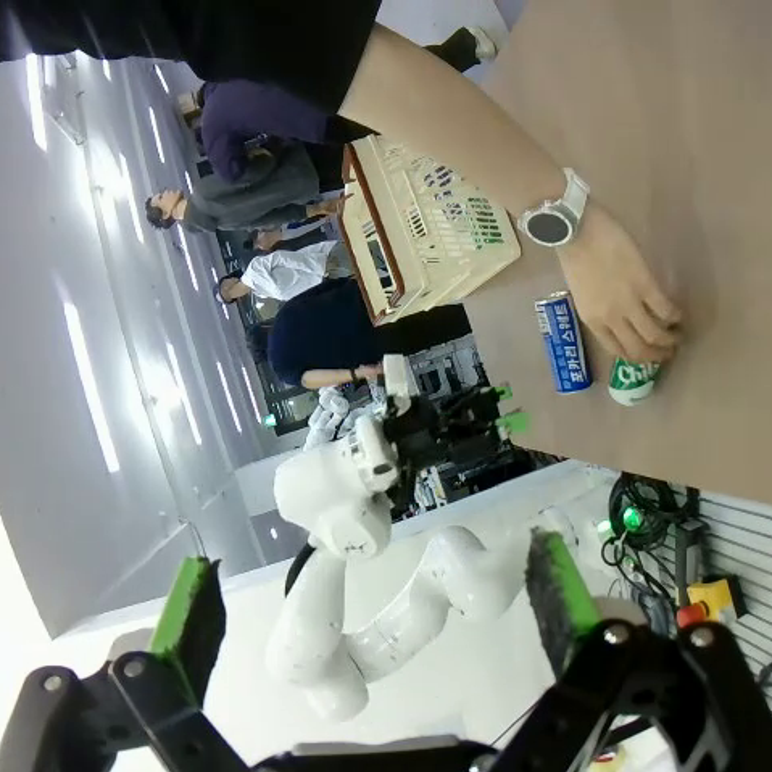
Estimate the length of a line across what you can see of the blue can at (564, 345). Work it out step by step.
Actual span ≈ 13.5 cm
Opposite edges: (551, 296), (577, 391)
Span in the image = sqrt((577 - 551)^2 + (391 - 296)^2) = 98 px
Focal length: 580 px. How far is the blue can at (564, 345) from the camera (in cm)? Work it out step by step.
Distance from the camera = focal length * actual span / span in the image = 580 * 13.5 / 98 = 79.9 cm
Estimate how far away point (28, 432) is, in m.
2.287
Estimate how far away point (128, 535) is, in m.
2.987
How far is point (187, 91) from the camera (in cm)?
632.9
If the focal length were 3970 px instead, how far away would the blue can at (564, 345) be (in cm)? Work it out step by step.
Distance from the camera = focal length * actual span / span in the image = 3970 * 13.5 / 98 = 546.9 cm
